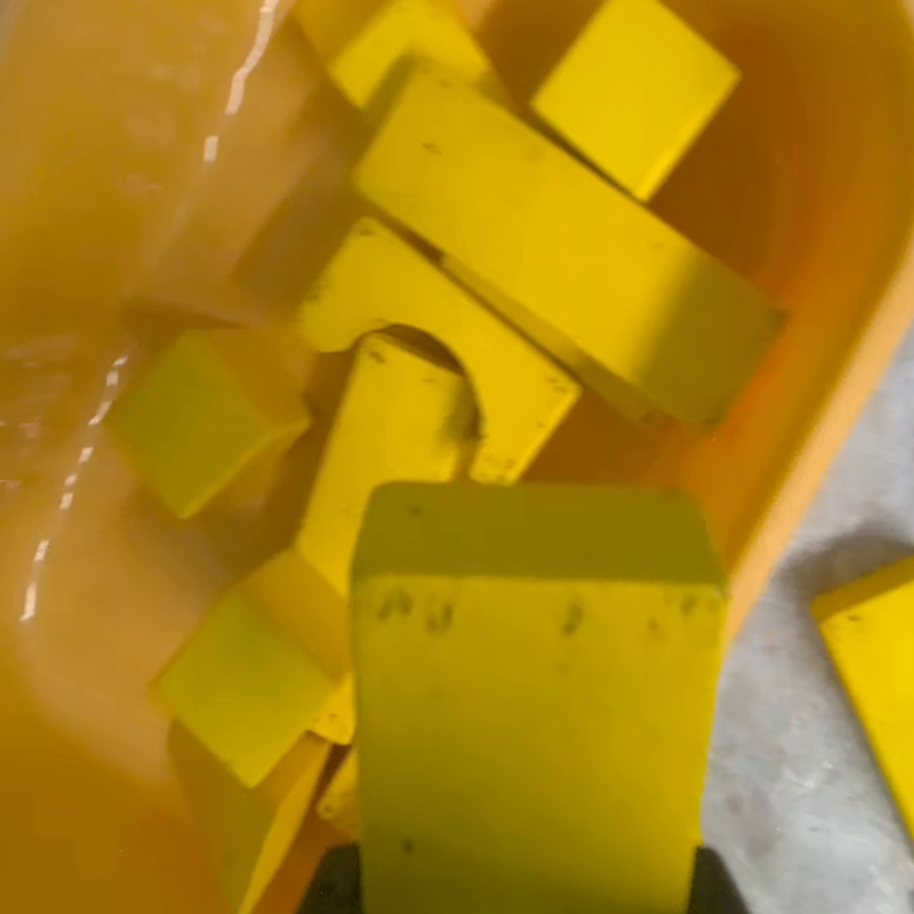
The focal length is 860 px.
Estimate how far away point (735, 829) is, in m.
0.22
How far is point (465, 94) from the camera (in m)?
0.18
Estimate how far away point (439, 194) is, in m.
0.18
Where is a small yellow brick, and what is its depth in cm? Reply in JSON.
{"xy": [206, 413], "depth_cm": 19.2}
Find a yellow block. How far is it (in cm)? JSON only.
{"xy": [891, 623], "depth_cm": 19.2}
